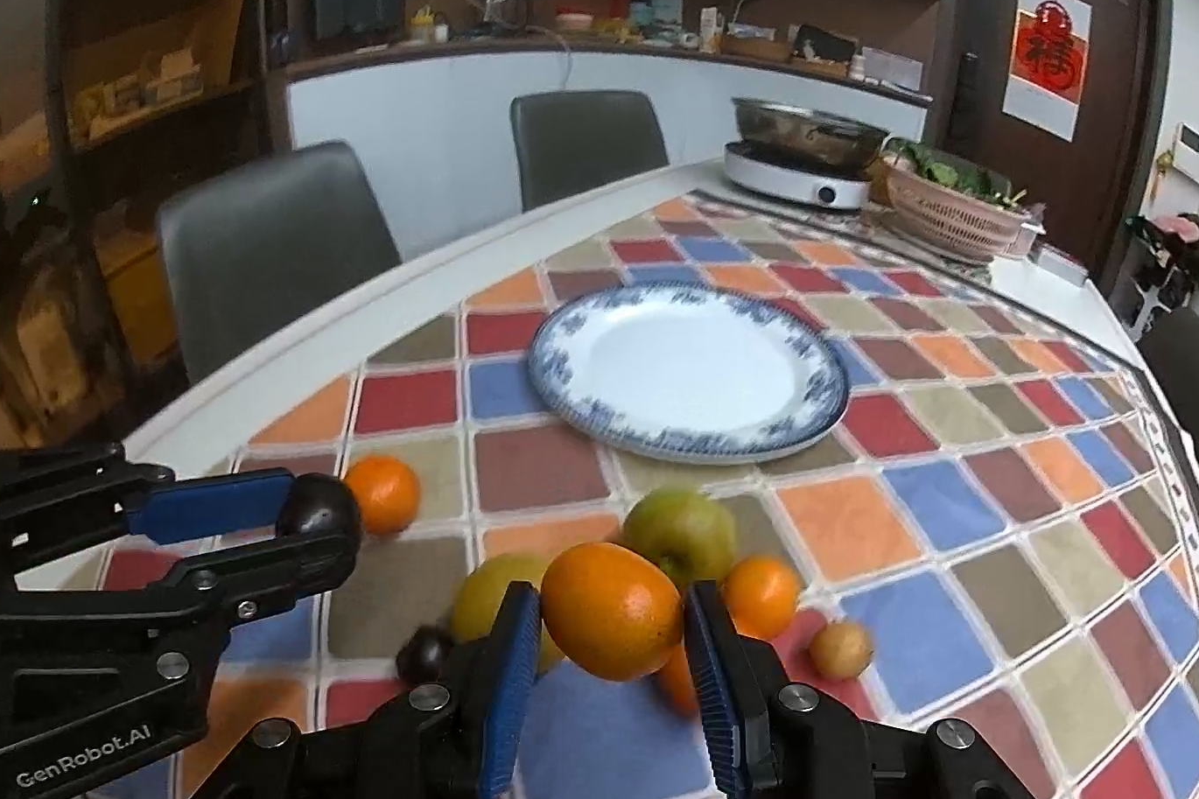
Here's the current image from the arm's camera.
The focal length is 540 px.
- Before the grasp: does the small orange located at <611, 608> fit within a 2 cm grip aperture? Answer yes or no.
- no
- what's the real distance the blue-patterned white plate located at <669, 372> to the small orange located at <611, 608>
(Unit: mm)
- 263 mm
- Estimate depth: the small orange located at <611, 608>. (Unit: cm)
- 11.2 cm
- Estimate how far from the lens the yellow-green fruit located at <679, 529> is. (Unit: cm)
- 20.7 cm
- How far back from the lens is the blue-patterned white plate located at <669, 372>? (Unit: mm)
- 357 mm
